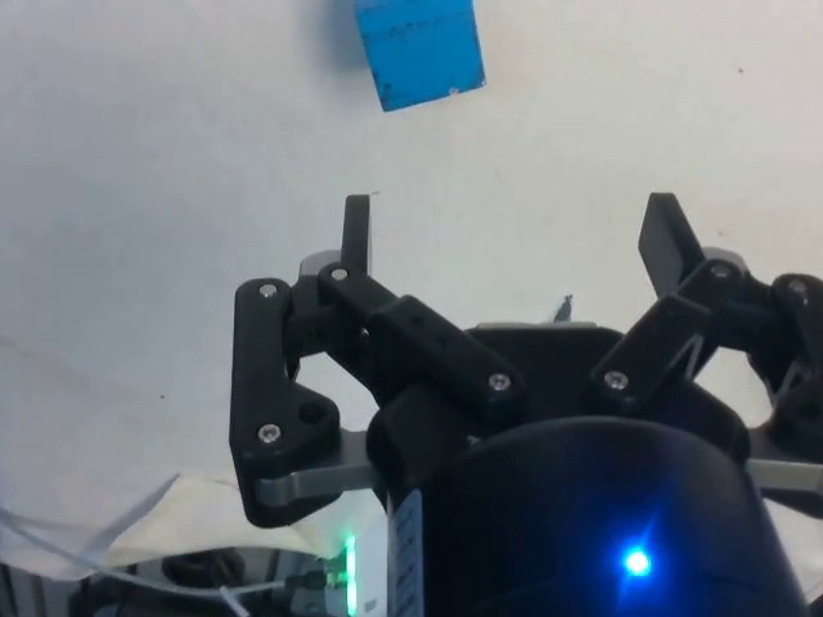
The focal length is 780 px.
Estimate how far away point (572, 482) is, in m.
0.112
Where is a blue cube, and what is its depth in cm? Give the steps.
Location: (418, 52)
Endpoints: (367, 56), (477, 37)
Span in the image = √((477 - 367)² + (56 - 37)²) = 112 px
Real span ≈ 4.9 cm
Depth = focal length · real span / span in the image = 780 · 4.9 / 112 = 34.1 cm
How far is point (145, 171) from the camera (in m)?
0.433
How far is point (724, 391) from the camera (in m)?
0.595
